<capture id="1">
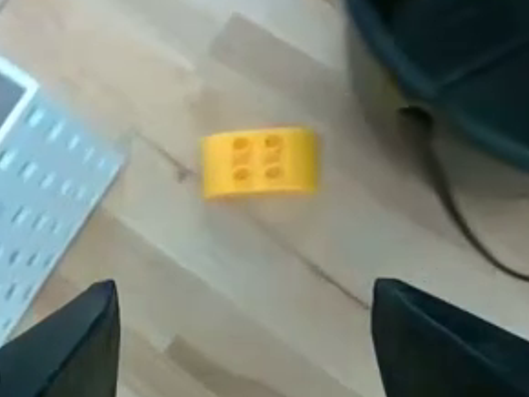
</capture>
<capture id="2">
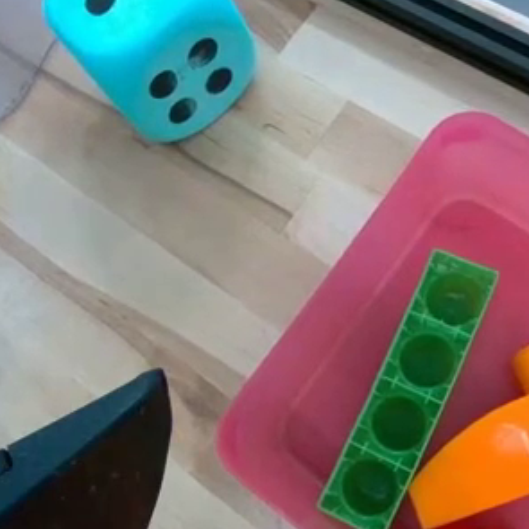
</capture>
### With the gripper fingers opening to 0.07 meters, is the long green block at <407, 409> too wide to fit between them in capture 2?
nope

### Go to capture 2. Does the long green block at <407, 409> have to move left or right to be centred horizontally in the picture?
left

